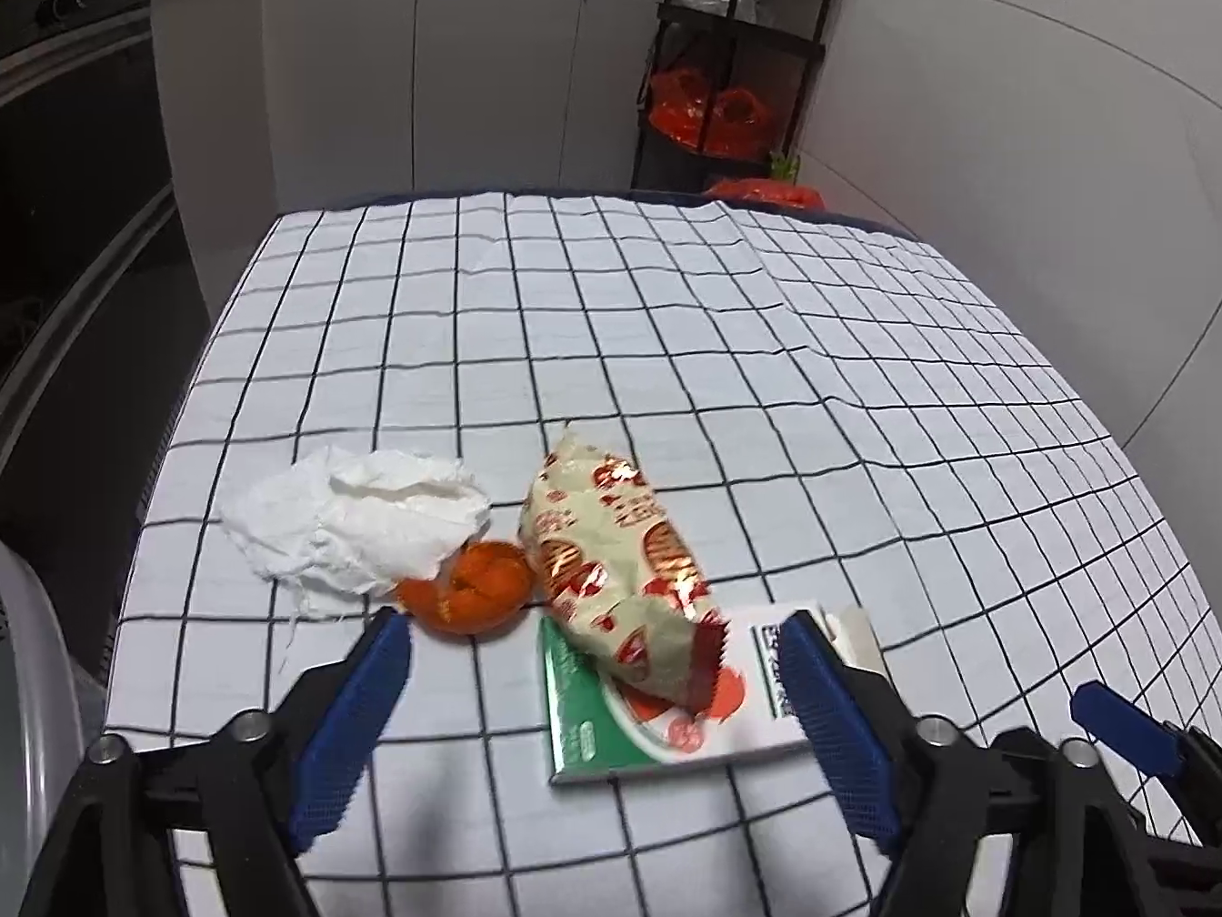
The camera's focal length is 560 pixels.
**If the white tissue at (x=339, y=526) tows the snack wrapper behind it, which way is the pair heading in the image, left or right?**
left

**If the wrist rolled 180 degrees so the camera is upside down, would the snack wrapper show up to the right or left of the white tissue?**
left

